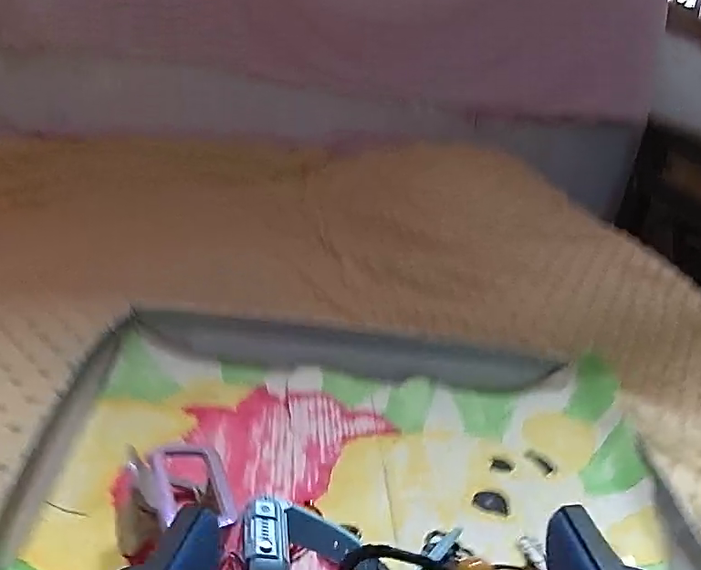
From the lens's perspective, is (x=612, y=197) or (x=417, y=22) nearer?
(x=417, y=22)

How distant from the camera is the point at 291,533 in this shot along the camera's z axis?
0.227 meters

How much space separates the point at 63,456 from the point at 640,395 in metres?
0.469

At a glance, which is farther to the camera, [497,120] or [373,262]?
[497,120]

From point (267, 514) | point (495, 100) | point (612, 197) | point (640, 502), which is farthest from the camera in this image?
point (612, 197)

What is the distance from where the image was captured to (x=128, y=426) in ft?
1.024

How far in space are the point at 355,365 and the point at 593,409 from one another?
0.178 m

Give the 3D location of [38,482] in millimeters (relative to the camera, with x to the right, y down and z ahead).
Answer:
(-159, 93, 239)

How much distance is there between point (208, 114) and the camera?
1.017m

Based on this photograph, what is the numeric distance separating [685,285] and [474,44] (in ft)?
2.079

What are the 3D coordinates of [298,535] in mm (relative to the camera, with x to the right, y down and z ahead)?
(-24, 108, 227)

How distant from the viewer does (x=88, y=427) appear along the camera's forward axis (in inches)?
11.87

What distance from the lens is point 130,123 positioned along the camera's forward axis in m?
1.001

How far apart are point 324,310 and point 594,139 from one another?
840 mm

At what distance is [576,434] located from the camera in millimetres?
362

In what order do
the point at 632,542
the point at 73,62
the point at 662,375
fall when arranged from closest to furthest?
the point at 632,542 → the point at 662,375 → the point at 73,62

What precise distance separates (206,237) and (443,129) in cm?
57.1

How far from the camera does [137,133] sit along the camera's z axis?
1.011m

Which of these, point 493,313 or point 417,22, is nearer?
point 493,313

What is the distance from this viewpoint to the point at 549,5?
0.986m

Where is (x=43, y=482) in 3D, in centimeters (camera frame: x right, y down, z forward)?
(-15.9, 9.4, 24.4)

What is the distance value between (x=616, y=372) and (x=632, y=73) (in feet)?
2.750

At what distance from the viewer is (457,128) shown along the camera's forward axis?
1.089 m
